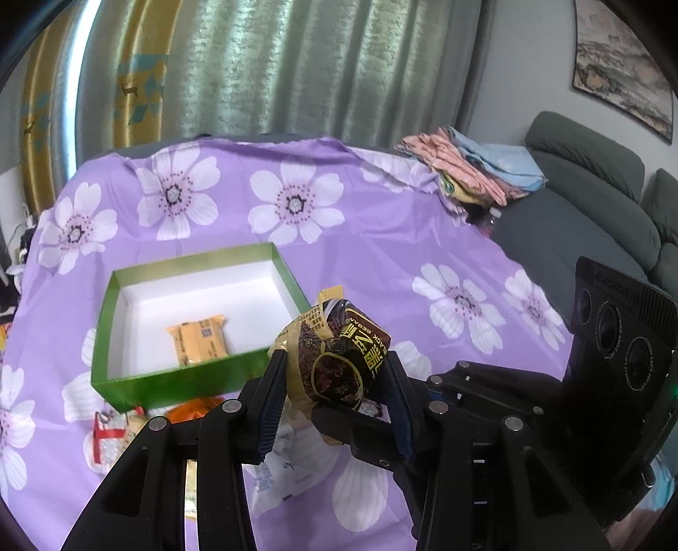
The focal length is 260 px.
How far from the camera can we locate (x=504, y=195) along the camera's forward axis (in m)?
0.650

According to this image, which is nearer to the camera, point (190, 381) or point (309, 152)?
point (190, 381)

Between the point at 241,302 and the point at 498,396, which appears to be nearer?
the point at 498,396

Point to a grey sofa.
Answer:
[593,203]

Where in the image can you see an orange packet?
(191, 413)

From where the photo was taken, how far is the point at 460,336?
40.9cm

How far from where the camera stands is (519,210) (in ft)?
2.130

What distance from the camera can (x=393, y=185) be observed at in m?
0.632

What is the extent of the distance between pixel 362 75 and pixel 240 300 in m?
1.077

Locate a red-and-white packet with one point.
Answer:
(106, 437)

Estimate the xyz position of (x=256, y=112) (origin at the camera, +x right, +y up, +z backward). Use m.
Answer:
(-0.303, 0.665, -0.785)

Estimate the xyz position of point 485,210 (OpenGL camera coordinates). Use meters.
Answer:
(0.486, 0.259, -0.727)

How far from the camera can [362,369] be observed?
0.102m

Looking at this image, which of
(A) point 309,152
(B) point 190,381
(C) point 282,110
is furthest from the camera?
(C) point 282,110

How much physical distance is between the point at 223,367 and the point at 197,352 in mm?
62

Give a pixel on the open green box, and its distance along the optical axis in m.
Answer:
(178, 382), 0.214 m

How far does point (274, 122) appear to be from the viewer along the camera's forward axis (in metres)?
0.842

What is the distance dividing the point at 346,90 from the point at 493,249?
0.857 m

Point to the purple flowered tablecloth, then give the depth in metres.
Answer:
(382, 237), 0.618 metres

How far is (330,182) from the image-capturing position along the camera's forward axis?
604mm

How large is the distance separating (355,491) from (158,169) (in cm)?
66.7

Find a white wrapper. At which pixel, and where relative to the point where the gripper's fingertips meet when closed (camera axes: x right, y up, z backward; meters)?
[288, 471], offset (-0.040, -0.116, -0.046)

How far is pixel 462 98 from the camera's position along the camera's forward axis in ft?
3.326
